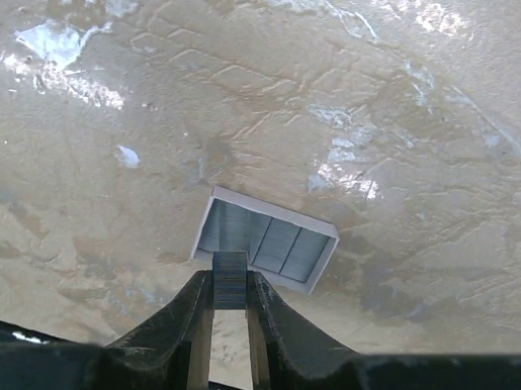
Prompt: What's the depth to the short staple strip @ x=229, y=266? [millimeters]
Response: Around 156 mm.

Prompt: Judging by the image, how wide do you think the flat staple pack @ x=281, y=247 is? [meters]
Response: I'd say 0.012 m.

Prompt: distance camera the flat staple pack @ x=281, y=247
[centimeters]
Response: About 16.9 cm.

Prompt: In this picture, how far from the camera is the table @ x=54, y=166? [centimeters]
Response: Maybe 16.4 cm.

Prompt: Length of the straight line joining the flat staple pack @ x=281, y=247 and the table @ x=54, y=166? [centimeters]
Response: The distance is about 10.0 cm.

